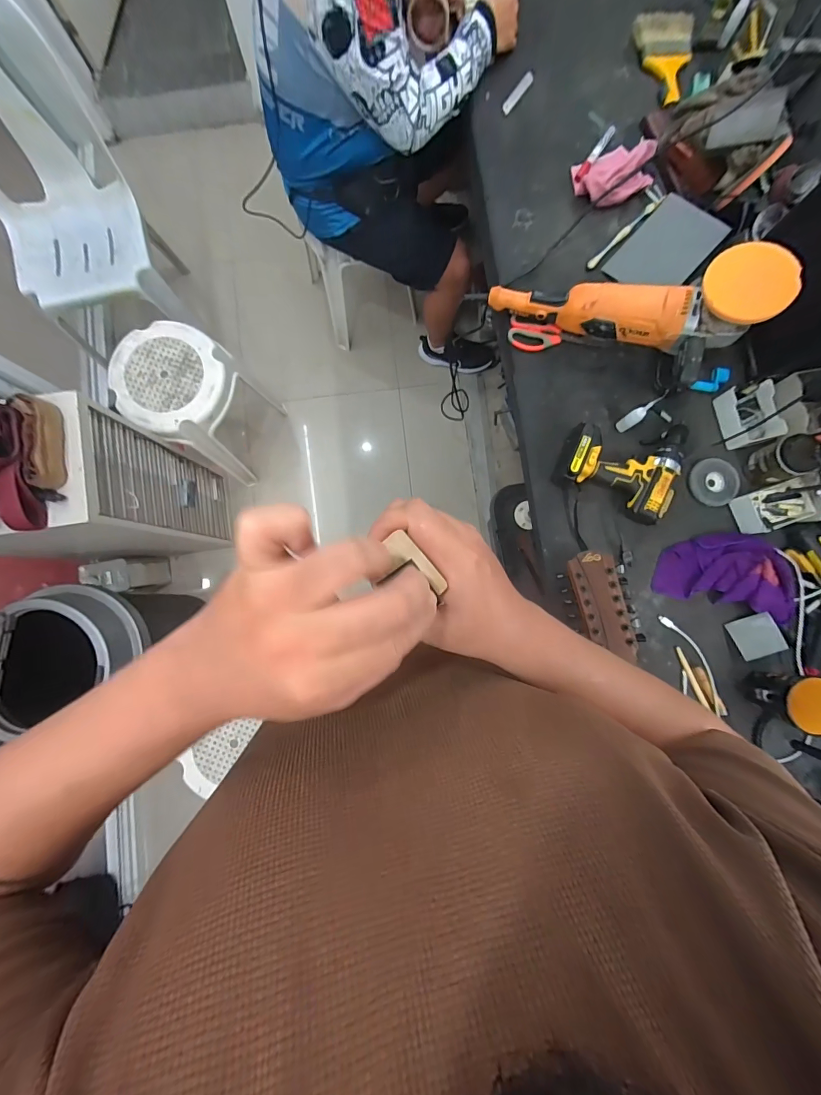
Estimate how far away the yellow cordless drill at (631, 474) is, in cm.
73.0
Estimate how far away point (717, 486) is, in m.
0.748
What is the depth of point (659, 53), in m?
0.812
